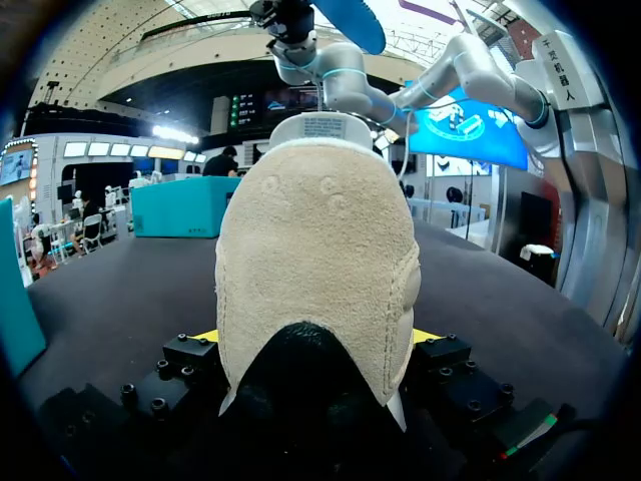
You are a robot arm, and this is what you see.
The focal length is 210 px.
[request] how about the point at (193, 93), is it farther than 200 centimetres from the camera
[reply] Yes
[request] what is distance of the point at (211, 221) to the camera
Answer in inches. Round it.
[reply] Around 17 inches
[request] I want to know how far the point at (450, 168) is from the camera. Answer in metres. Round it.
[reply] Around 3.40 metres
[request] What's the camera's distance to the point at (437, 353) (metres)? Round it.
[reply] Around 0.06 metres
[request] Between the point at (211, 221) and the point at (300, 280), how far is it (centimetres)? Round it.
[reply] Around 44 centimetres
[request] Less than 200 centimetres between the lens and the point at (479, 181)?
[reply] No
